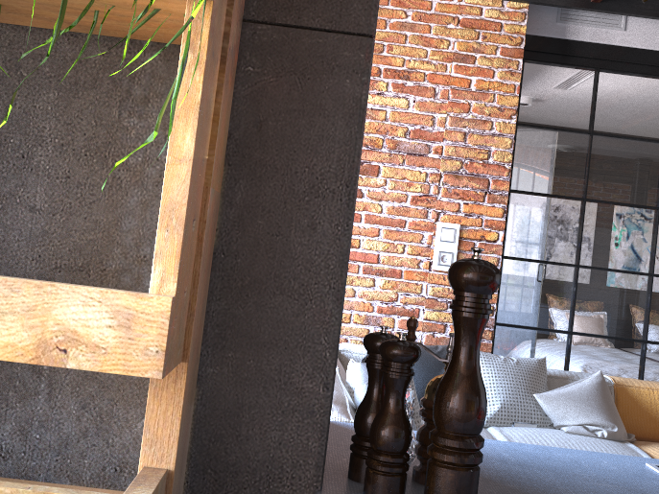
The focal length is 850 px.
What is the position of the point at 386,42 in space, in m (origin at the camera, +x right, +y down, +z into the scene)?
(0.31, -1.11, 4.56)

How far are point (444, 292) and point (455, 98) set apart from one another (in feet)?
3.42

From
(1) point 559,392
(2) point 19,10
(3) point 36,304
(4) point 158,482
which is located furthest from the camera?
(1) point 559,392

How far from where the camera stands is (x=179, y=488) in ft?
2.91

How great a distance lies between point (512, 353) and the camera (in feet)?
15.7

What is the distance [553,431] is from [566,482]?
9.46 ft

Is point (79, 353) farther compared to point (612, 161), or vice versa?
point (612, 161)

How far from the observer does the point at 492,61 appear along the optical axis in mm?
4571

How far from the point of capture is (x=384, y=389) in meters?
1.00

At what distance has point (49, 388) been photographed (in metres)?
0.92

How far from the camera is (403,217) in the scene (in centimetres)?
456

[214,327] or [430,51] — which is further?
[430,51]

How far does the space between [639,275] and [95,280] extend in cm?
435

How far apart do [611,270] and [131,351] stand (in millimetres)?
4419

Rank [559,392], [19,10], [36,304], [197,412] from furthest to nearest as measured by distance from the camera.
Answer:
[559,392]
[197,412]
[19,10]
[36,304]

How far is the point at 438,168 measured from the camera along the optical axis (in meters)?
4.56

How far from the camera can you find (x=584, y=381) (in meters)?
4.15

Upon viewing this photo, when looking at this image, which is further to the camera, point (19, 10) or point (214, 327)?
point (214, 327)

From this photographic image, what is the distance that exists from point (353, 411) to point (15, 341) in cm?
210

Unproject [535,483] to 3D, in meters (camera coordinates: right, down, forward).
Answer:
(0.26, 0.30, 1.09)

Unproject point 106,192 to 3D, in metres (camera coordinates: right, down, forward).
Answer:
(-0.24, -0.06, 0.92)

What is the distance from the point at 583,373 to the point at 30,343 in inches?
157

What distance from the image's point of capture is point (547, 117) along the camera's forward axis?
4.78 meters
